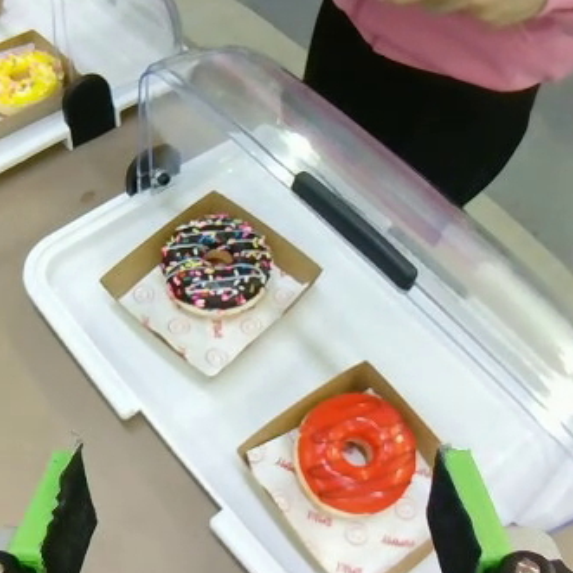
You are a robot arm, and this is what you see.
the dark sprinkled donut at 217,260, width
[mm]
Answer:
91 mm
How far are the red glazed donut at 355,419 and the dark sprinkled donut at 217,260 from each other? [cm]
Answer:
17.4 cm
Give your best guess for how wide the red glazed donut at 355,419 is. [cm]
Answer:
9.0 cm
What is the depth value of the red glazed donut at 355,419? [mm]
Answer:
451 mm
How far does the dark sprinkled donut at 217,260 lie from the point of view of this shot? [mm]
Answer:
520 mm
